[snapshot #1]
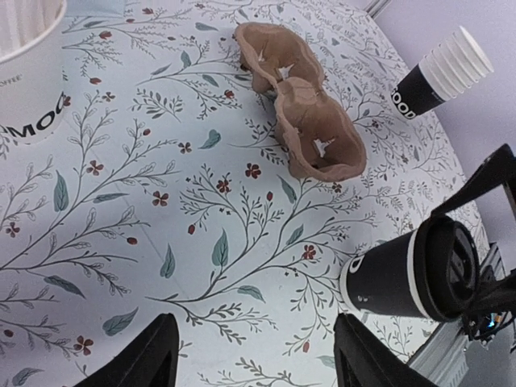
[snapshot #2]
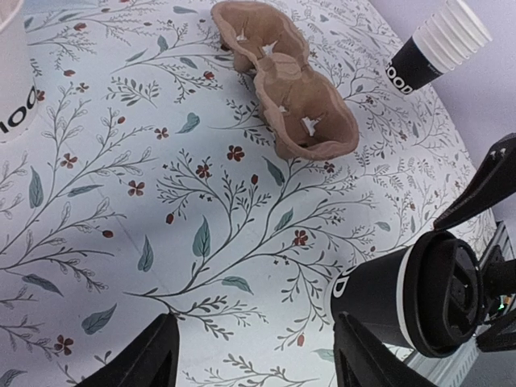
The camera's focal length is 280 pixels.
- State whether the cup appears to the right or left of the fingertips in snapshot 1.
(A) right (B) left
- A
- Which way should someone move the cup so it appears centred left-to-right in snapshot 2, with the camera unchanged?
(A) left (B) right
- A
